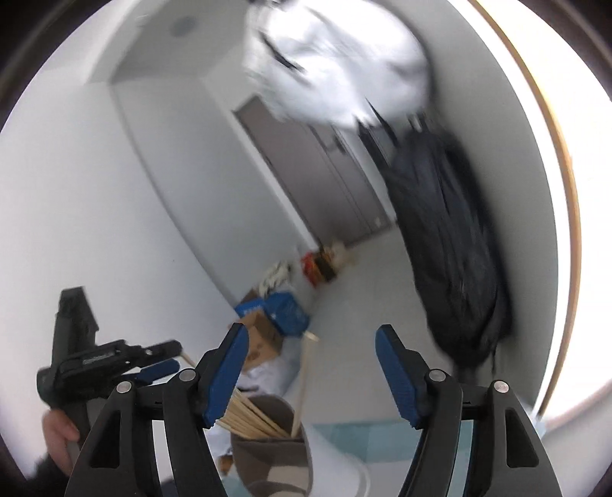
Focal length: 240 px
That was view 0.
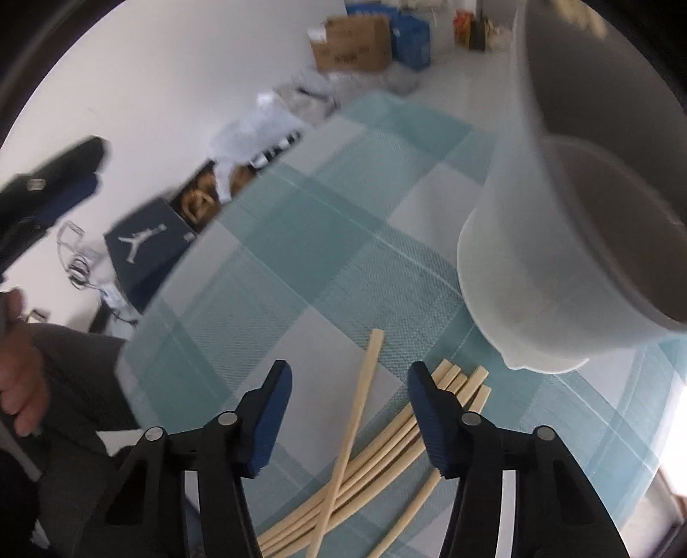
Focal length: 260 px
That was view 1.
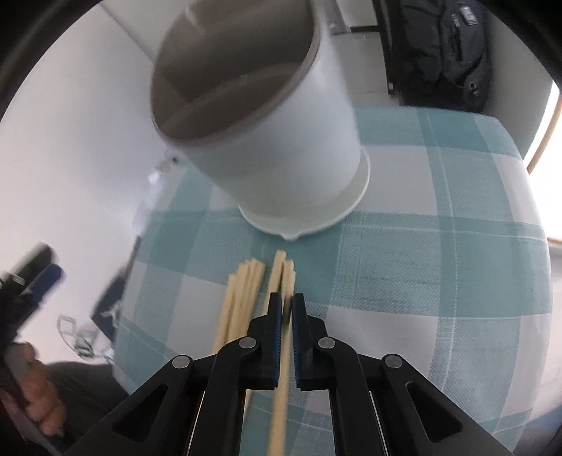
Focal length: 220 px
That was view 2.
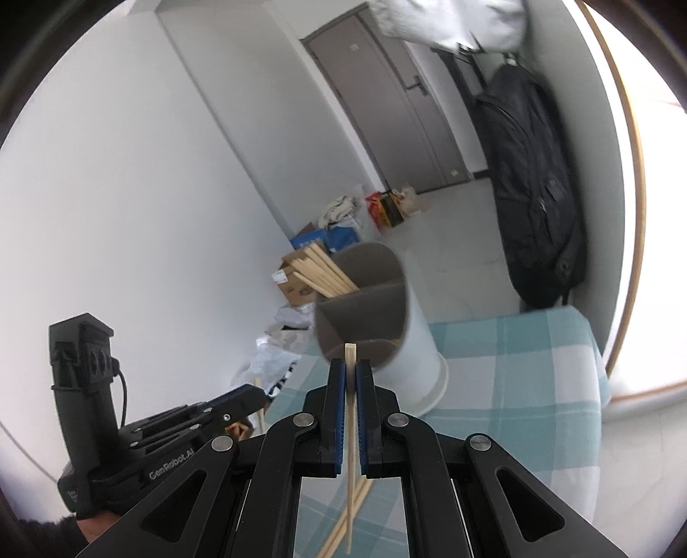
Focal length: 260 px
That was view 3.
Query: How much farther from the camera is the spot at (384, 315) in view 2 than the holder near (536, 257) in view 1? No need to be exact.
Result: 6 centimetres
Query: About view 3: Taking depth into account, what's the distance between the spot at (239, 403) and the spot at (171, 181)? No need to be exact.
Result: 119 centimetres
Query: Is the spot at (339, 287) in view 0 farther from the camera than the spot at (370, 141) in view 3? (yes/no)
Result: no
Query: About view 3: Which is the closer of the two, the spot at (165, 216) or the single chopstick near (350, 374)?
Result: the single chopstick near (350, 374)
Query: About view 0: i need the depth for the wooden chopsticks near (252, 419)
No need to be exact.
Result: 21 centimetres
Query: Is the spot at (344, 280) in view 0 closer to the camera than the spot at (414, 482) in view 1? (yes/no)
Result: no
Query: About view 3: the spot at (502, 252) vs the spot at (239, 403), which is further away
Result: the spot at (502, 252)
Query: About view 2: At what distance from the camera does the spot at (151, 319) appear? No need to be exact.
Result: 20 centimetres
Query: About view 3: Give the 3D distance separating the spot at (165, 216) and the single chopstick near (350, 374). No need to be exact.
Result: 116 centimetres
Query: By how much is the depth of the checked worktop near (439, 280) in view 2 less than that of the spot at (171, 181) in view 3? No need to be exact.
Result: 78 centimetres
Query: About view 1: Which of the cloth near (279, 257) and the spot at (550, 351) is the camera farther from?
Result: the cloth near (279, 257)
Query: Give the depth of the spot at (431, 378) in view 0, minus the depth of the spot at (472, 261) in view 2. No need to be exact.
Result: -4 centimetres
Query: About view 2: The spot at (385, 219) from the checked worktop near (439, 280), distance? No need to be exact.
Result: 6 centimetres
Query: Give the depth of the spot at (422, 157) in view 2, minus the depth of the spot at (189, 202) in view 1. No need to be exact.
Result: -52 centimetres
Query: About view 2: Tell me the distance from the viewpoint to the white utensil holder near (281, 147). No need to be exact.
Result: 9 centimetres
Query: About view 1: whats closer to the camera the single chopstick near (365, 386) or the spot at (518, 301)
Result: the spot at (518, 301)
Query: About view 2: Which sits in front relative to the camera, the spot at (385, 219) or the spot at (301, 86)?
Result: the spot at (301, 86)
